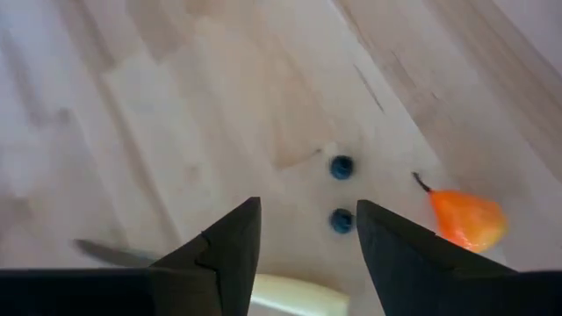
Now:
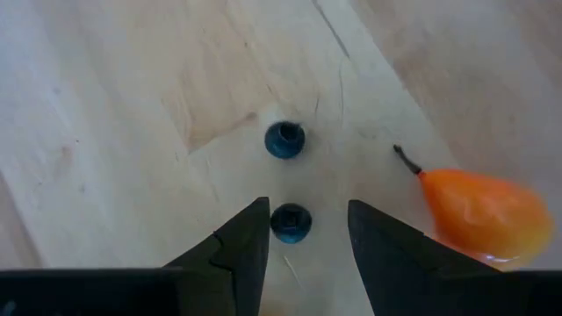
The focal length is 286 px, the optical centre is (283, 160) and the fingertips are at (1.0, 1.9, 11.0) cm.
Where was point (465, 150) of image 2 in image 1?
[461, 176]
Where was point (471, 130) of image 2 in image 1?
[465, 163]
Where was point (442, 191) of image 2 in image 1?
[441, 203]
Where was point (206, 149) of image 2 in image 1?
[287, 171]
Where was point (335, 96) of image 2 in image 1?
[373, 139]
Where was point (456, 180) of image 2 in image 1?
[452, 197]
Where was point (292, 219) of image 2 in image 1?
[344, 218]
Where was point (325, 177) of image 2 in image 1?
[366, 192]
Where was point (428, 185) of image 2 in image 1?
[434, 199]
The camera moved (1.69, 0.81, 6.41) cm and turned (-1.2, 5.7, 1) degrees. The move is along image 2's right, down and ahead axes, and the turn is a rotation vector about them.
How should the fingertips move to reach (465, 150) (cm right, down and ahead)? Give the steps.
Match in image 1: (461, 176)
Lens distortion: small
Corrected for the turn = (461, 176) rotated by (1.2, -5.7, -1) degrees = (424, 167)
Disparity in x = 424 − 465 = -41 px
Pixels from centre = 424 − 283 = 141 px
Depth = (focal length × move right − pixels from centre × move ahead) ÷ disparity = (286 × 1.69 − 141 × 6.41) ÷ (-41) = (483.34 − 903.81) ÷ (-41) = -420.47 ÷ (-41) = 10.3 cm
Right of the camera ≈ 6.7 cm
Down from the camera ≈ -0.4 cm
Offset = (right, down, depth) − fingertips = (6.7, -0.4, 10.3) − (1.0, 1.9, 11.0) = (5.7, -2.3, -0.7) cm
Would closing now pinch that exact spot? no
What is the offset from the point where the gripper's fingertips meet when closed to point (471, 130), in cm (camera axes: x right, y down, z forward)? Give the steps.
Match in image 1: (465, 163)
Lens distortion: small
Corrected for the turn = (465, 163) rotated by (1.2, -5.7, -1) degrees = (427, 154)
Disparity in x = 427 − 471 = -44 px
Pixels from centre = 427 − 283 = 144 px
Depth = (focal length × move right − pixels from centre × move ahead) ÷ disparity = (286 × 1.69 − 144 × 6.41) ÷ (-44) = (483.34 − 923.04) ÷ (-44) = -439.7 ÷ (-44) = 10.0 cm
Right of the camera = (x − centre x) × depth ÷ focal length = (471 − 283) × 10.0 ÷ 286 = 6.6 cm
Down from the camera = (y − centre y) × depth ÷ focal length = (130 − 160) × 10.0 ÷ 286 = -1.0 cm
Offset = (right, down, depth) − fingertips = (6.6, -1.0, 10.0) − (1.0, 1.9, 11.0) = (5.6, -2.9, -1.0) cm
Would closing now pinch that exact spot? no
